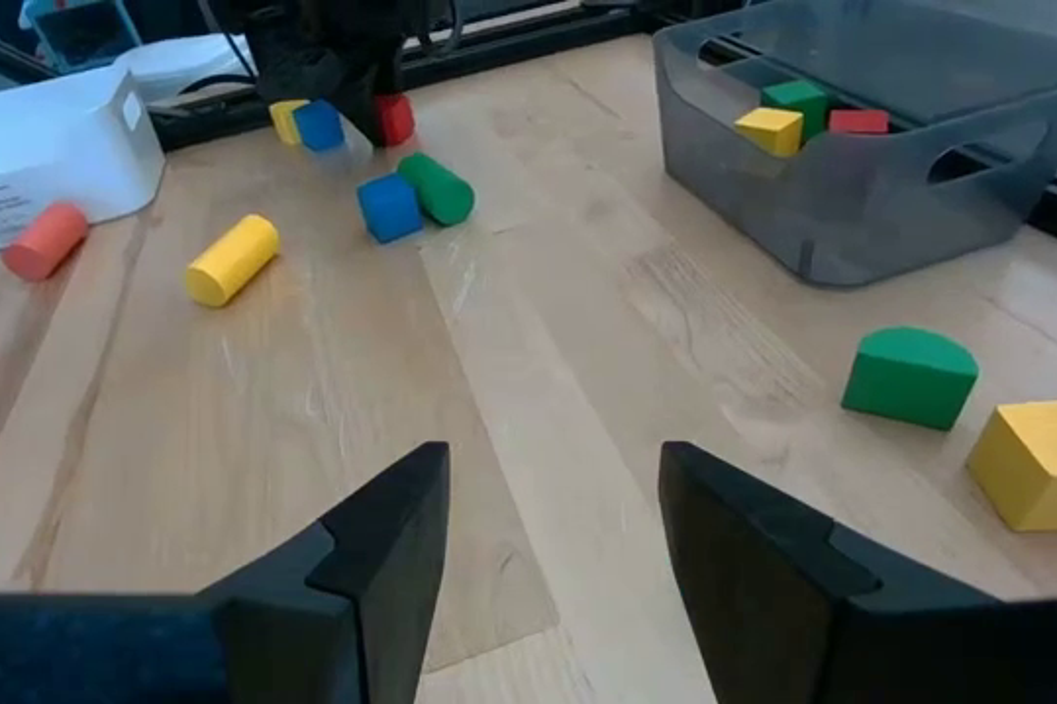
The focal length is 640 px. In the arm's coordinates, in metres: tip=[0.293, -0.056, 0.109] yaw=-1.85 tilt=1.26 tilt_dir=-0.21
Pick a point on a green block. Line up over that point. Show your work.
Green block: pixel (912, 373)
Spot straight below the gripper: below the image
Offset right in the image ≈ 0.128 m
Offset up in the image ≈ 0.105 m
Image right, in the arm's axes = (cos(yaw), sin(yaw)) = (cos(-1.85), sin(-1.85)) = (-0.276, -0.961)
Image up, in the arm's axes = (-sin(yaw), cos(yaw)) = (0.961, -0.276)
Move = offset right × image right + offset up × image up = 0.128 × (-0.276, -0.961) + 0.105 × (0.961, -0.276) = (0.066, -0.152) m
New position = tip + move = (0.293, -0.056) + (0.066, -0.152) = (0.359, -0.208) m
Distance to move = √(0.066² + (-0.152)²) = 0.166 m
Lined up already (within 0.02 m)? 0.166 ≥ 0.02, so no
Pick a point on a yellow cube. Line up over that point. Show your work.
Yellow cube: pixel (1044, 461)
Spot straight below the gripper: below the image
Offset right in the image ≈ 0.143 m
Offset up in the image ≈ 0.058 m
Image right, in the arm's axes = (cos(yaw), sin(yaw)) = (cos(-1.85), sin(-1.85)) = (-0.276, -0.961)
Image up, in the arm's axes = (-sin(yaw), cos(yaw)) = (0.961, -0.276)
Move = offset right × image right + offset up × image up = 0.143 × (-0.276, -0.961) + 0.058 × (0.961, -0.276) = (0.016, -0.153) m
New position = tip + move = (0.293, -0.056) + (0.016, -0.153) = (0.309, -0.209) m
Distance to move = √(0.016² + (-0.153)²) = 0.154 m
Lined up already (within 0.02 m)? 0.154 ≥ 0.02, so no
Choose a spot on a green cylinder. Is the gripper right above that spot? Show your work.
Green cylinder: pixel (446, 195)
Spot straight below the gripper: below the image
Offset right in the image ≈ -0.060 m
Offset up in the image ≈ 0.302 m
Image right, in the arm's axes = (cos(yaw), sin(yaw)) = (cos(-1.85), sin(-1.85)) = (-0.276, -0.961)
Image up, in the arm's axes = (-sin(yaw), cos(yaw)) = (0.961, -0.276)
Move = offset right × image right + offset up × image up = -0.060 × (-0.276, -0.961) + 0.302 × (0.961, -0.276) = (0.307, -0.026) m
New position = tip + move = (0.293, -0.056) + (0.307, -0.026) = (0.600, -0.082) m
Distance to move = √(0.307² + (-0.026)²) = 0.308 m
Lined up (within 0.02 m)? 0.308 ≥ 0.02, so no
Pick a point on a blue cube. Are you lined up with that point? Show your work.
Blue cube: pixel (385, 195)
Spot straight below the gripper: below the image
Offset right in the image ≈ -0.097 m
Offset up in the image ≈ 0.299 m
Image right, in the arm's axes = (cos(yaw), sin(yaw)) = (cos(-1.85), sin(-1.85)) = (-0.276, -0.961)
Image up, in the arm's axes = (-sin(yaw), cos(yaw)) = (0.961, -0.276)
Move = offset right × image right + offset up × image up = -0.097 × (-0.276, -0.961) + 0.299 × (0.961, -0.276) = (0.314, 0.011) m
New position = tip + move = (0.293, -0.056) + (0.314, 0.011) = (0.607, -0.045) m
Distance to move = √(0.314² + 0.011²) = 0.314 m
Lined up (within 0.02 m)? 0.314 ≥ 0.02, so no
